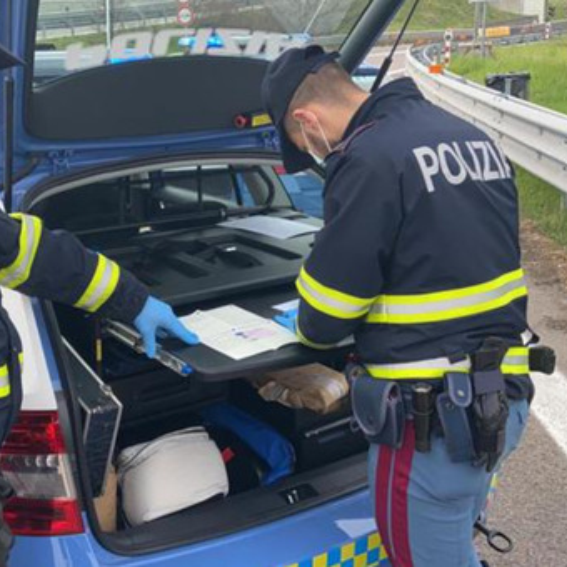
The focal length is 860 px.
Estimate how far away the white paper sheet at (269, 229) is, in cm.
322.3
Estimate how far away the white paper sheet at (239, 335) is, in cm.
230.9
